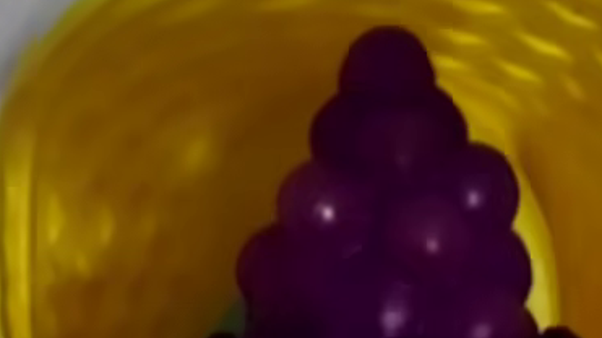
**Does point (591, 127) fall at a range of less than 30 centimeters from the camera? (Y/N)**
Y

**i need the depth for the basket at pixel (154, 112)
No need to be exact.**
19 centimeters

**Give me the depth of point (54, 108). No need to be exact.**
17 centimeters

